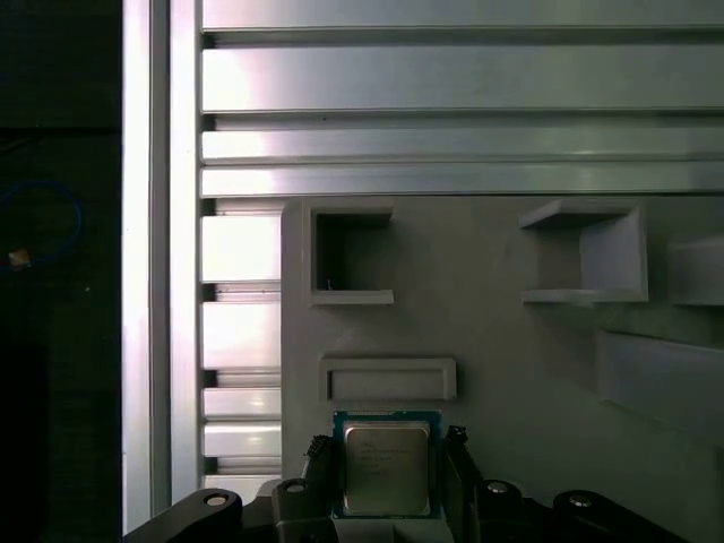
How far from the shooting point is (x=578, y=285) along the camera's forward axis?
0.202 m

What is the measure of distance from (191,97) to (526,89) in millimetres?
159

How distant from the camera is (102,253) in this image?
3.511ft

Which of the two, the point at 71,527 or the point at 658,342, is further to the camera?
the point at 71,527

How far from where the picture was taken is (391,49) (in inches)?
8.31

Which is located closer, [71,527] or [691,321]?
[691,321]

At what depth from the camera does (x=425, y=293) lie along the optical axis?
0.662ft

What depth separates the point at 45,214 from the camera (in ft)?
3.529

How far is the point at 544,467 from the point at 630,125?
166 mm

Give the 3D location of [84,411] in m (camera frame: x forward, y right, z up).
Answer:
(1.053, -0.655, -0.317)

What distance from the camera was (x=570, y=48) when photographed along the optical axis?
0.693 ft

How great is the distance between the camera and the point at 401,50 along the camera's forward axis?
21.1cm

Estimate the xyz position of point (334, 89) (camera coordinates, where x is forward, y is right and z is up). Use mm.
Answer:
(211, -12, 89)

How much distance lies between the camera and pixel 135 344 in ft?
0.680

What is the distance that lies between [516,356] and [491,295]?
3.0 cm

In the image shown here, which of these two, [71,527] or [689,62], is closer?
[689,62]

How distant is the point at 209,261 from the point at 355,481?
118 millimetres
